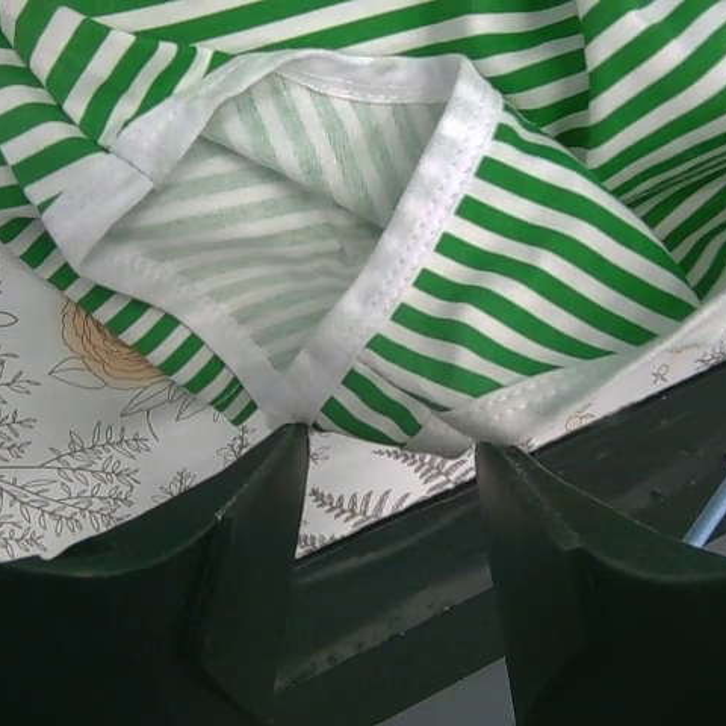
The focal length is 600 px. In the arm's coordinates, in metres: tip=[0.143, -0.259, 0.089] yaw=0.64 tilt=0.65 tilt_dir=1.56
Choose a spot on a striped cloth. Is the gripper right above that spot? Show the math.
Striped cloth: pixel (365, 218)
Going straight down, the gripper lands at: (389, 440)
Gap right in the picture: about 0.008 m (measured parallel to the ground, though from here the point appears left of the landing spot)
Gap up in the picture: about 0.050 m
Picture right, in the arm's axes = (cos(yaw), sin(yaw)) = (cos(0.64), sin(0.64)) = (0.802, 0.597)
Picture up, in the arm's axes = (-sin(yaw), cos(yaw)) = (-0.597, 0.802)
Move = gap right * picture right + gap up * picture up = 0.008 * (0.802, 0.597) + 0.050 * (-0.597, 0.802) = (-0.023, 0.045) m
Goal = tip + move = (0.143, -0.259) + (-0.023, 0.045) = (0.120, -0.214) m
Distance to move = sqrt((-0.023)^2 + 0.045^2) = 0.051 m
Lined up (within 0.02 m)? 0.051 >= 0.02, so no
